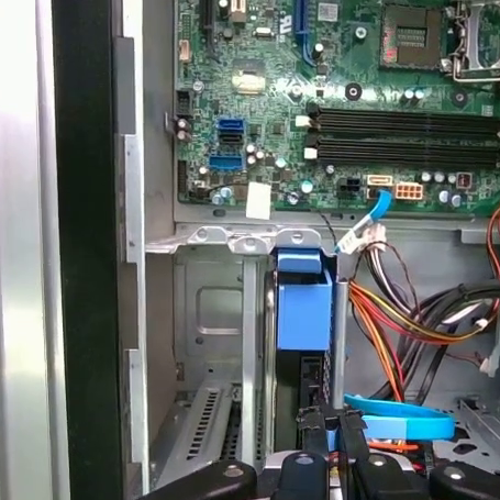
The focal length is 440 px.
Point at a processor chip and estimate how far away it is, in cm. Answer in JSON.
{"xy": [412, 30], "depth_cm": 29.2}
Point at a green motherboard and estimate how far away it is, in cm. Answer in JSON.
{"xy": [326, 101], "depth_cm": 29.4}
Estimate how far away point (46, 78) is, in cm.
30.0
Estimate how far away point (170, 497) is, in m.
0.10
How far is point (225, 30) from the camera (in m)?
0.28
